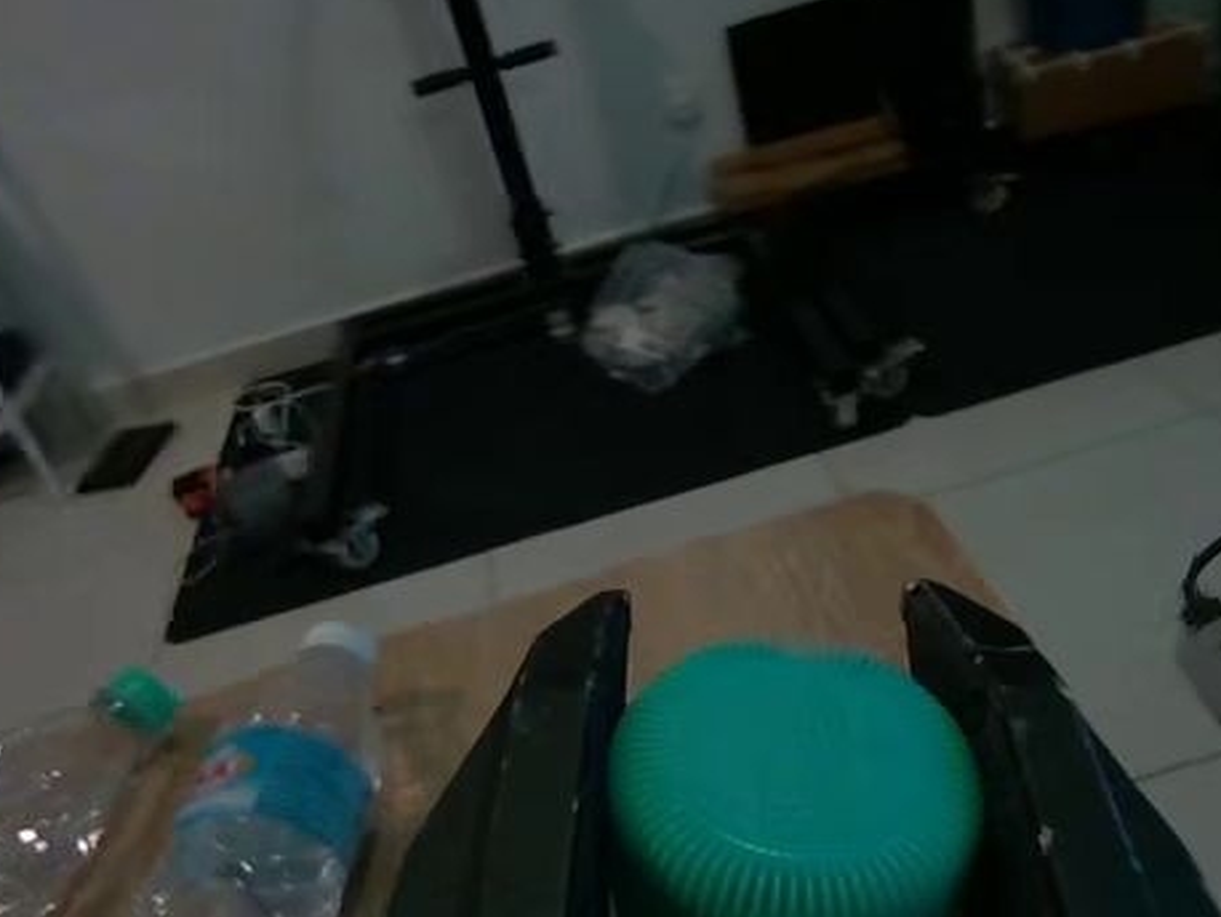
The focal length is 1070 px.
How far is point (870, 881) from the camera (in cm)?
7.1
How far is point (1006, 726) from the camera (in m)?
0.077
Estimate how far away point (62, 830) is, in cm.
38.7
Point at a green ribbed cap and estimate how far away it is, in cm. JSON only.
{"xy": [795, 793], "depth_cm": 7.6}
